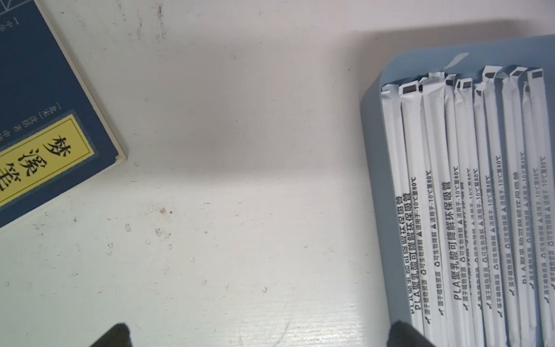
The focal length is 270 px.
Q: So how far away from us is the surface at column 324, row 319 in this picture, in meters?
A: 0.215
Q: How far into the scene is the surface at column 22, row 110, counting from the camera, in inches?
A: 7.0
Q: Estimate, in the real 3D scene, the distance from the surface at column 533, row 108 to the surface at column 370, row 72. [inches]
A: 5.8
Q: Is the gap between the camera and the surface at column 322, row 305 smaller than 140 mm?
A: No.
